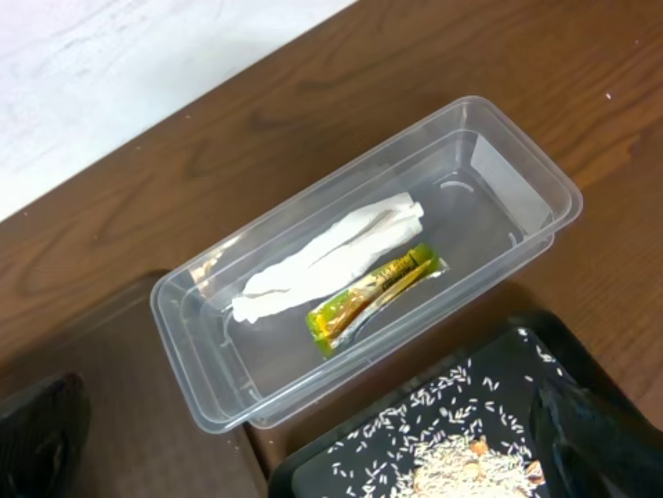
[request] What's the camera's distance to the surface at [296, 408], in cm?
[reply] 40.1 cm
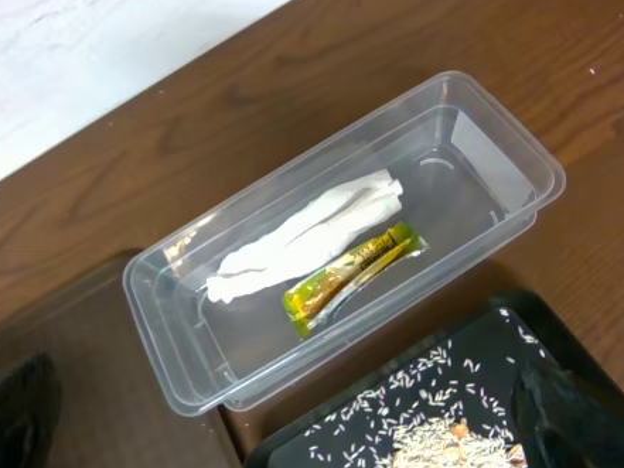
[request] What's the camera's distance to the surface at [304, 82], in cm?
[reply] 51.0 cm
